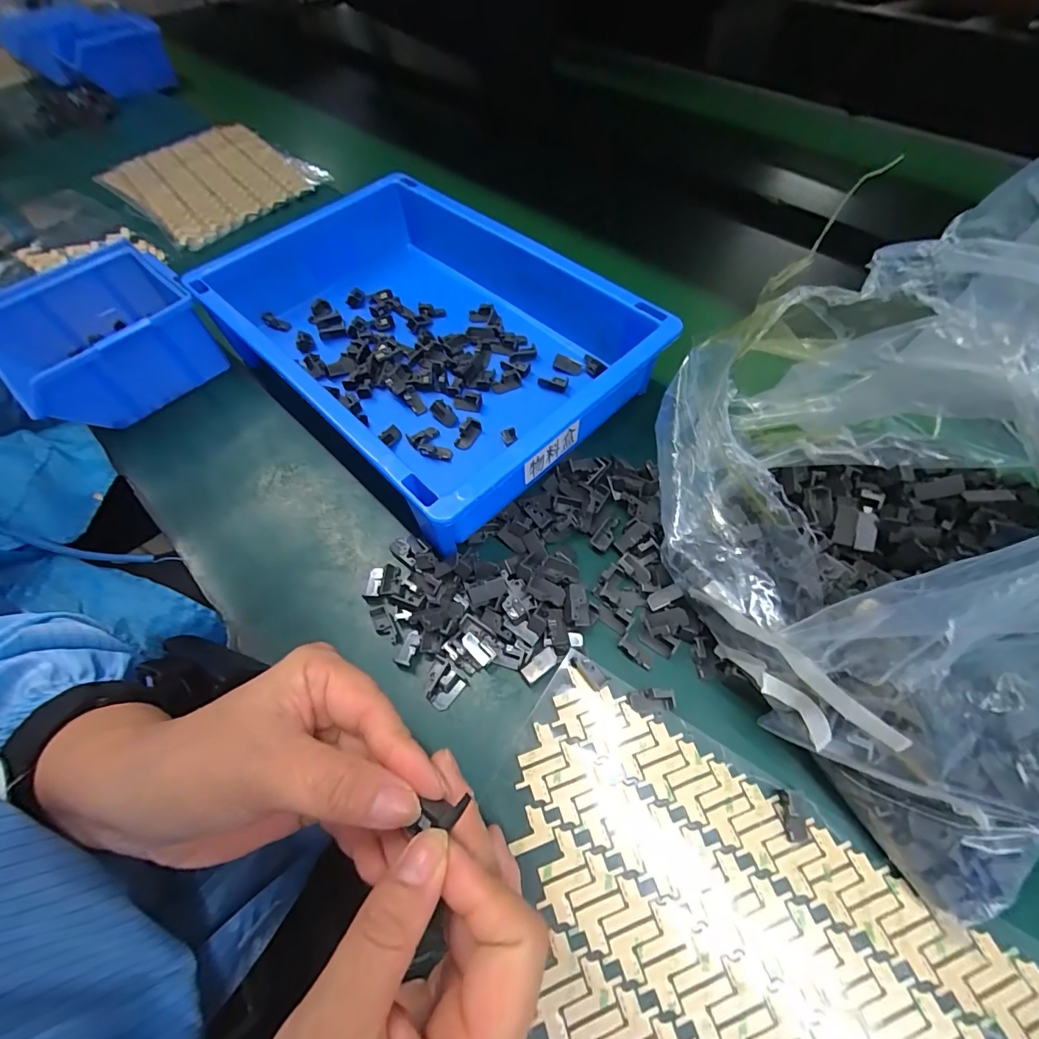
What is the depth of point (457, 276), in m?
0.312
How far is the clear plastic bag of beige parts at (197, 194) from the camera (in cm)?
54.0
